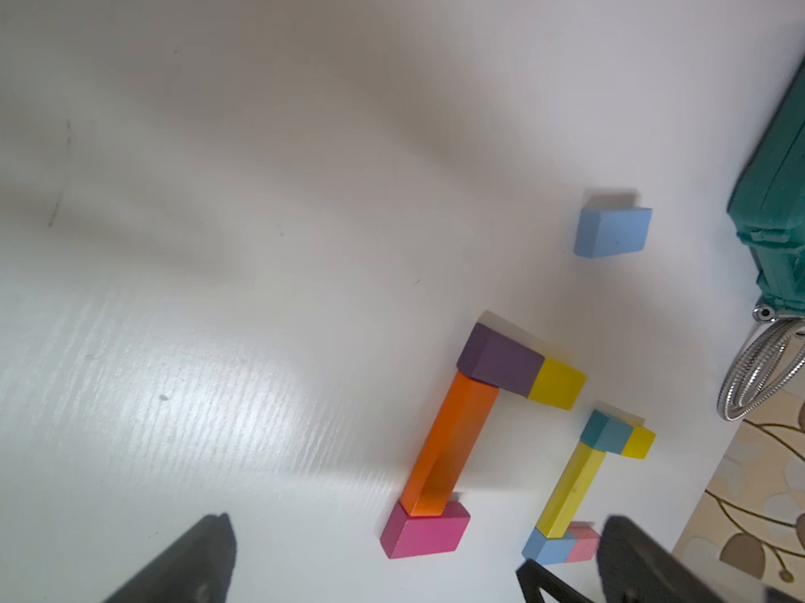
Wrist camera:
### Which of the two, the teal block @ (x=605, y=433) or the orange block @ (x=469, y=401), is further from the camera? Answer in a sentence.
The teal block is further away.

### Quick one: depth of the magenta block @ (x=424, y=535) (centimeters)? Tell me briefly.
24.6 centimeters from the camera.

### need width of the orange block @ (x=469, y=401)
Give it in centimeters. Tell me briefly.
Around 2.9 centimeters, I'd say.

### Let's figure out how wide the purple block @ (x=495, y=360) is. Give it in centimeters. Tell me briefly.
Maybe 2.9 centimeters.

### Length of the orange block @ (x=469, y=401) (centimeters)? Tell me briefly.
About 8.8 centimeters, I think.

